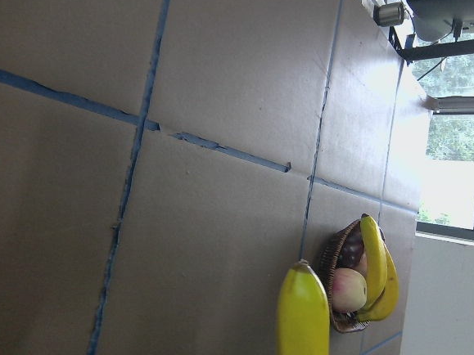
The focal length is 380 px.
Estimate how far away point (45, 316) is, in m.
0.332
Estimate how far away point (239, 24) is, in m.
0.508
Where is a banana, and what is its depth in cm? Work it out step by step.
Location: (374, 244)
Opposite edges: (373, 218), (374, 302)
Apparent span = √((374 − 373)² + (302 − 218)²) = 84 px
Actual span ≈ 16.0 cm
Distance from the camera = focal length × actual span ÷ apparent span = 380 × 16.0 ÷ 84 = 72.4 cm
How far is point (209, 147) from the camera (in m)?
0.479
